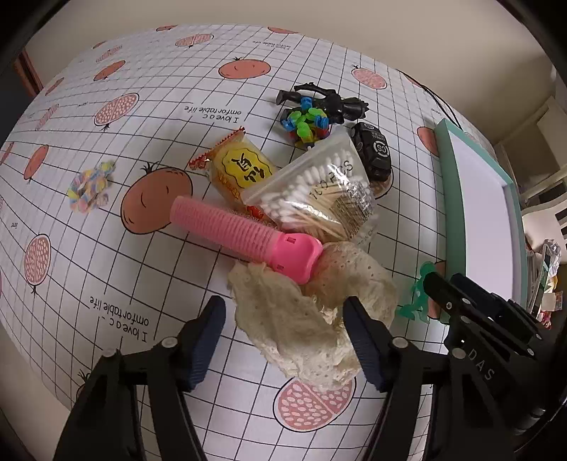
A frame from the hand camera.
camera distance: pixel (411, 148) less than the table near (107, 248)? (yes/no) Answer: No.
distance camera the pink roller near (245, 230)
Answer in m. Round it. Answer: 0.12
Determine the additional camera distance of pixel (393, 239) over pixel (346, 277). Answer in m. Round it. Answer: 0.07
Give me the depth of pixel (426, 273). Answer in m. Round it. Answer: 0.16
Of pixel (283, 59) and pixel (219, 419), is the latter farther from the camera? (yes/no) Answer: No.
For the log: distance between pixel (426, 273) and the table near (107, 248) in m? Round it. Answer: 0.28
